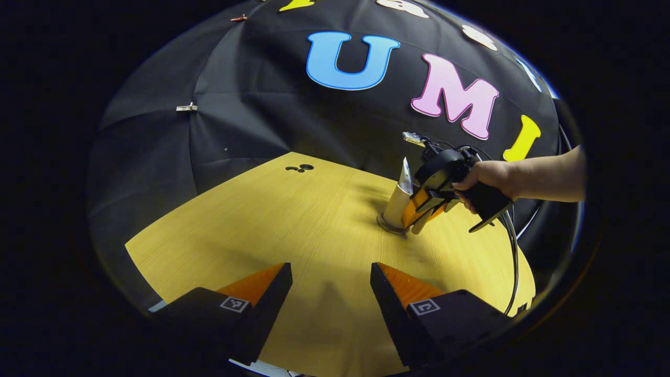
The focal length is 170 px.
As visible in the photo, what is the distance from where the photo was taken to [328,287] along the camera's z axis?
206 millimetres

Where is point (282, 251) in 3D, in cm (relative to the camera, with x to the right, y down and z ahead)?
(-8.5, 10.8, 25.1)

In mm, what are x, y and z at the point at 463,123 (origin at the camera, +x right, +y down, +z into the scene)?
(489, -297, 442)

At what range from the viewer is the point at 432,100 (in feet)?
1.410

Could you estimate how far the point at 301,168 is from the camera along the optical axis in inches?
22.75

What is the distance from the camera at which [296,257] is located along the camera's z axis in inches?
9.64

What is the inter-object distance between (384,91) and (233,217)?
1.988 ft

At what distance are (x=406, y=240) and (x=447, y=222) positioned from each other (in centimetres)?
22.0

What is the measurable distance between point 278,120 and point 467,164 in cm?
64.3

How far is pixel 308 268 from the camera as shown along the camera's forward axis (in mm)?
231

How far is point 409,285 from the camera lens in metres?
0.101

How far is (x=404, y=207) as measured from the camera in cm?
34.4

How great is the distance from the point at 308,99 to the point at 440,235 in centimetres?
66.3

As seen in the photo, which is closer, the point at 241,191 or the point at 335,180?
the point at 241,191

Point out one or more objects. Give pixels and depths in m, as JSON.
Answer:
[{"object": "cup", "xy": [396, 207], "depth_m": 0.357}, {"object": "coaster", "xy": [386, 226], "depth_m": 0.363}, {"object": "toothpaste", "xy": [405, 176], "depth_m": 0.348}, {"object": "table", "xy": [293, 225], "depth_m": 0.316}]

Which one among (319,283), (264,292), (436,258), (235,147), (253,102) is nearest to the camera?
(264,292)

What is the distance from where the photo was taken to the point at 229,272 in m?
0.183

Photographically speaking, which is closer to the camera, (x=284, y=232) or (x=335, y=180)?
(x=284, y=232)
